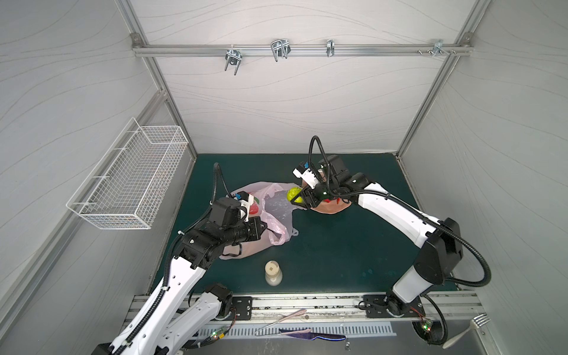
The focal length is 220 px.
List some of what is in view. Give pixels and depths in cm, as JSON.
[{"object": "white wire basket", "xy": [127, 186], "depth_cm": 70.3}, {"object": "small beige bottle", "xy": [273, 277], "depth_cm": 74.6}]
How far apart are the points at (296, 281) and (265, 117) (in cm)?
75.9
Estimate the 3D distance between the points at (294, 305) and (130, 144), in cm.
79.2
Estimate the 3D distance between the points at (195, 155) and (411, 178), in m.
1.227
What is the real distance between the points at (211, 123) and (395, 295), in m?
1.056
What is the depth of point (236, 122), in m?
1.093
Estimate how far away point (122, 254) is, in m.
0.718
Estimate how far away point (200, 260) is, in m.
0.453
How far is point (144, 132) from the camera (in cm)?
79.1
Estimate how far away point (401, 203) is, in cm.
51.5
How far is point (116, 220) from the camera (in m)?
0.566
